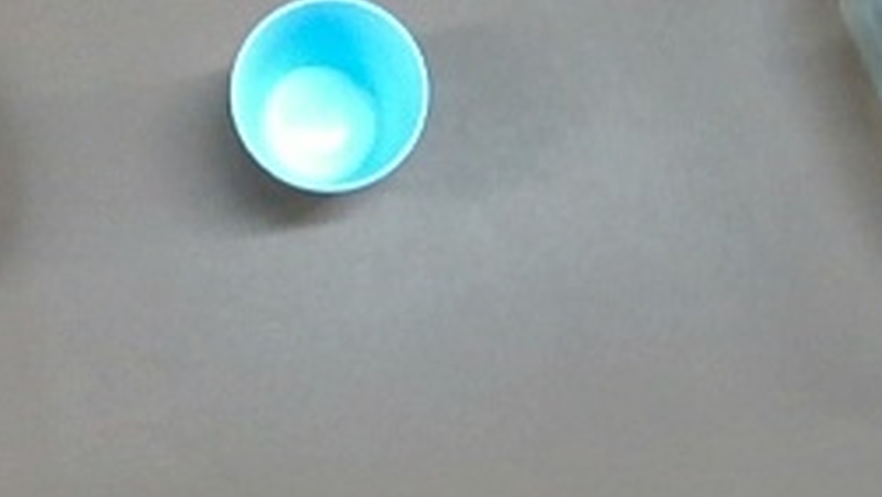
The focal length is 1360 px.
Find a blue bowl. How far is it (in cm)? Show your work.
Pixel: (334, 82)
Opposite edges: (232, 96), (428, 96)
Apparent span = 428 - 232 = 196 px
Real span ≈ 8.1 cm
Distance from the camera = focal length × real span / apparent span = 1360 × 8.1 / 196 = 56.2 cm
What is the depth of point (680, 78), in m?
0.608
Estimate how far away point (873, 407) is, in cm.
61.0
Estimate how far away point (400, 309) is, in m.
0.606
